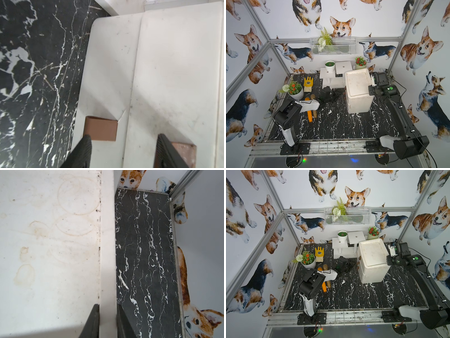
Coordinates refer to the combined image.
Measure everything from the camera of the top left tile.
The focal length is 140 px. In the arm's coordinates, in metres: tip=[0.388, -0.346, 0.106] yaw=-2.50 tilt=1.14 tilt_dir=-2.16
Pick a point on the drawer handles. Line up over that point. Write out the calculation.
Drawer handles: pixel (101, 128)
Spot straight below the gripper: (41, 112)
Error right in the picture ≈ 0.029 m
Error up in the picture ≈ -0.018 m
Picture right, in the arm's axes = (cos(yaw), sin(yaw)) = (cos(-2.50), sin(-2.50)) = (-0.801, -0.598)
Picture up, in the arm's axes = (-sin(yaw), cos(yaw)) = (0.598, -0.801)
Move = error right × picture right + error up × picture up = 0.029 × (-0.801, -0.598) + (-0.018) × (0.598, -0.801) = (-0.034, -0.003) m
New position = tip + move = (0.388, -0.346) + (-0.034, -0.003) = (0.354, -0.349) m
Distance to move = √((-0.034)² + (-0.003)²) = 0.034 m
Lined up already (within 0.02 m)? 0.034 ≥ 0.02, so no
